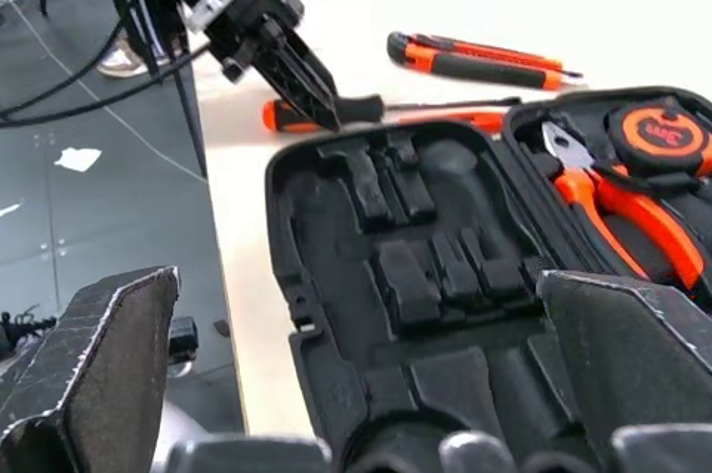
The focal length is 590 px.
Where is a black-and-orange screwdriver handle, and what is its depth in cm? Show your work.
Pixel: (458, 65)
Opposite edges: (387, 46), (558, 88)
Size in the image = √((558 - 387)² + (88 - 46)²) = 176 px
True size ≈ 13.2 cm
Distance from the camera = focal length · true size / size in the image = 590 · 13.2 / 176 = 44.2 cm
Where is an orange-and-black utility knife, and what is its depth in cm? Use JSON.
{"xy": [586, 191], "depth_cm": 31.6}
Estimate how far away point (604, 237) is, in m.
0.292
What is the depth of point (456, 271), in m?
0.291
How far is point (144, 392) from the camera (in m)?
0.080
